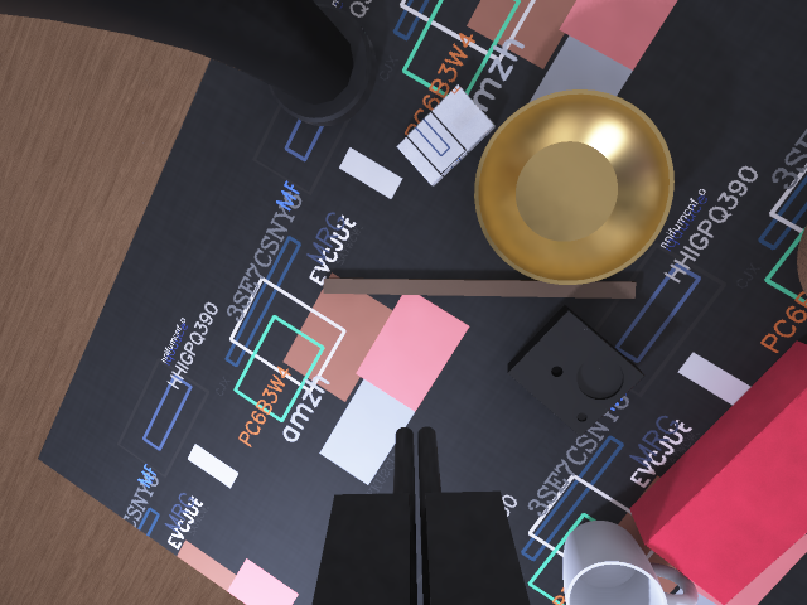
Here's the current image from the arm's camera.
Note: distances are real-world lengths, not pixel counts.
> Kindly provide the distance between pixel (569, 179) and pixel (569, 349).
132 mm
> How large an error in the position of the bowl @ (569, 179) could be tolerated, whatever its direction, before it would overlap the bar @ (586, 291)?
21 mm
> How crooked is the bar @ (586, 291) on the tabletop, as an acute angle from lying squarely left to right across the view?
1 degree
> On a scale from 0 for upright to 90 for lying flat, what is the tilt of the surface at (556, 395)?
90 degrees
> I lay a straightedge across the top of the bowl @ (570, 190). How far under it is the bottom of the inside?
31 mm
